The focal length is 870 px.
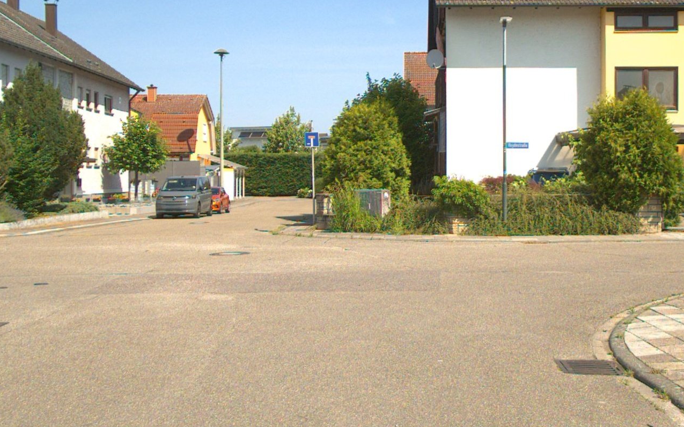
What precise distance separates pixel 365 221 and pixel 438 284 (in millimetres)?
11731

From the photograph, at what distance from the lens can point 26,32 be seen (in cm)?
4052

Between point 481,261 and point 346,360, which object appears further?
point 481,261

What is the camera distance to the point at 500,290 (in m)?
11.3

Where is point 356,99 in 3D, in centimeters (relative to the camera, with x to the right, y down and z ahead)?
(62, -456, 3623)

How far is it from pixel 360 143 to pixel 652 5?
1037cm

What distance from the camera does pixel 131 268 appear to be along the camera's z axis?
14.9m

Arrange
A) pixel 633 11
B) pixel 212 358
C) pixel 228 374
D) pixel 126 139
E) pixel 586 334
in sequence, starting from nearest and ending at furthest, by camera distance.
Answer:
pixel 228 374, pixel 212 358, pixel 586 334, pixel 633 11, pixel 126 139

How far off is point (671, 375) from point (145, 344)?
4.59m

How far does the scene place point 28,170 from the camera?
30253 millimetres

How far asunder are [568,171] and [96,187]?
90.1 ft

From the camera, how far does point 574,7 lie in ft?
89.7

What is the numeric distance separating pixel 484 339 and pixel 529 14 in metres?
22.1

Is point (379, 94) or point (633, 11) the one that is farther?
point (379, 94)

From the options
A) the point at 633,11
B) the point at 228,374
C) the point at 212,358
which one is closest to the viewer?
the point at 228,374

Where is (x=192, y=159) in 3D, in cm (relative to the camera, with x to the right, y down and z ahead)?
(-1201, -416, 7093)

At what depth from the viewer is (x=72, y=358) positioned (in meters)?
7.68

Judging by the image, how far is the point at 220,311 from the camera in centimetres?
990

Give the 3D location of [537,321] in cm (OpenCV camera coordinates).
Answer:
(207, 109, 909)

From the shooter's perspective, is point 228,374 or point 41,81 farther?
point 41,81

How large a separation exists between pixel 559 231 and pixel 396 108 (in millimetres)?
14955

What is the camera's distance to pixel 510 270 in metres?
13.5

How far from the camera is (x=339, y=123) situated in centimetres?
3022
